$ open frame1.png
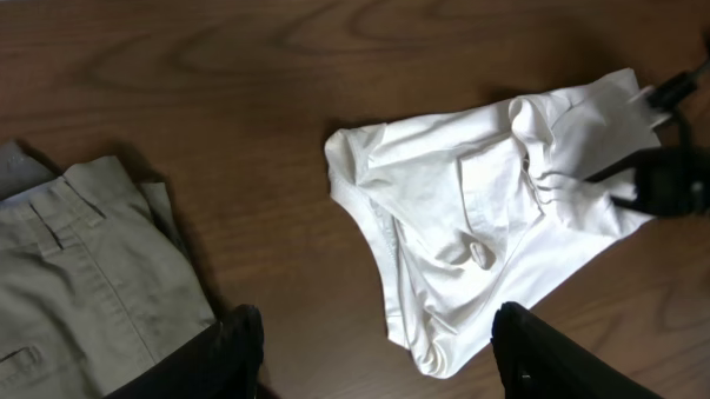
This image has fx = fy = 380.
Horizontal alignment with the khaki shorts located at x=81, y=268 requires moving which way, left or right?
left
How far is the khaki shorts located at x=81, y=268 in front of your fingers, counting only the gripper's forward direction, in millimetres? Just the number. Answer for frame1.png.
144
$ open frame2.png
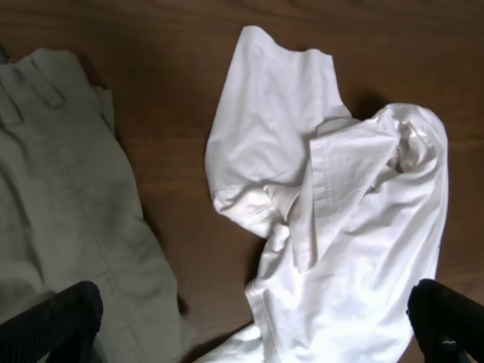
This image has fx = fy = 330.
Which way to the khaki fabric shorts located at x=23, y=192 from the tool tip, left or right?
left
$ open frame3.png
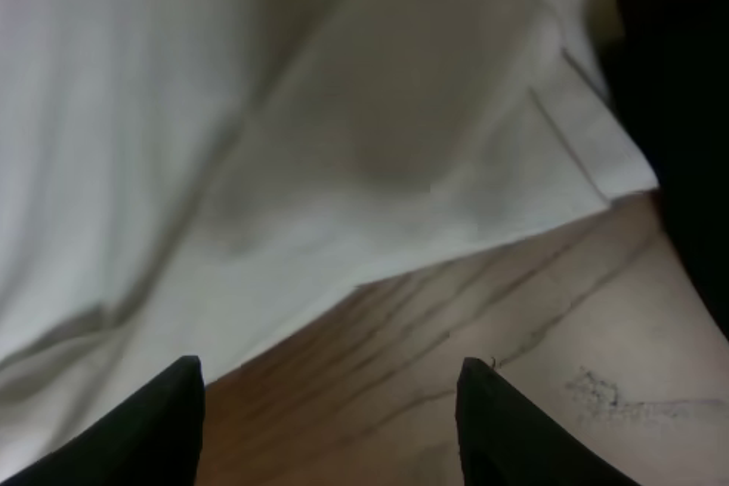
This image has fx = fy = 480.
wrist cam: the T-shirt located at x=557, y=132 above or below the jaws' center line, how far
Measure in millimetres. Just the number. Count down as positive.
-42
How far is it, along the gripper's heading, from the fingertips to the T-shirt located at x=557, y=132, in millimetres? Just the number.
45
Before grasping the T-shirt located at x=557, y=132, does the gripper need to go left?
No
